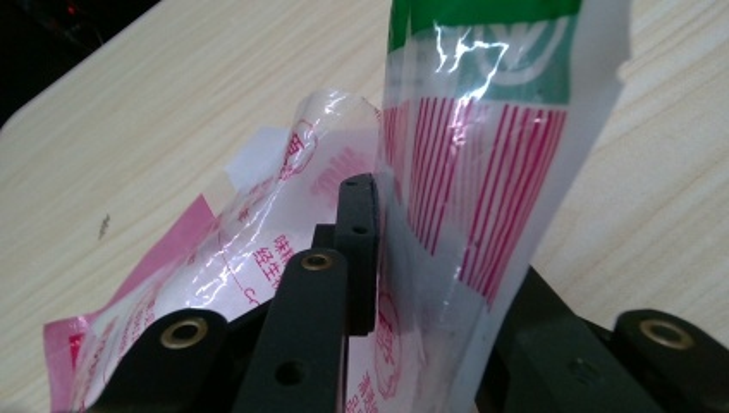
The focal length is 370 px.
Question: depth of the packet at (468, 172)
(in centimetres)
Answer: Approx. 5.4 cm

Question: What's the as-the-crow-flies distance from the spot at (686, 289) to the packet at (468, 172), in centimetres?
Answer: Approx. 9.4 cm

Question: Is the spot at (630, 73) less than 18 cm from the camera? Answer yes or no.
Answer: Yes

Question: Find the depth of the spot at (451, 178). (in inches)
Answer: Approx. 2.2 in

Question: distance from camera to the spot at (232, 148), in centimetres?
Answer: Approx. 20.2 cm

